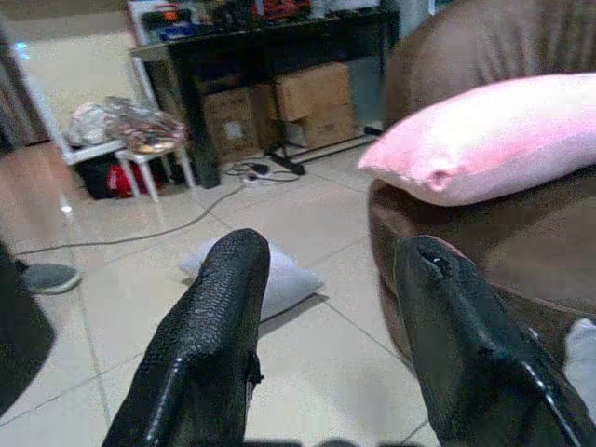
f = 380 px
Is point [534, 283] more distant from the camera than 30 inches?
no

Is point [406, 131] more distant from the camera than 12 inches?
yes

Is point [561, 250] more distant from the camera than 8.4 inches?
yes

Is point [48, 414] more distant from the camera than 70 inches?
no

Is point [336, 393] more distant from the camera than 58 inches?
no

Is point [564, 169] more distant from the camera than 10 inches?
yes

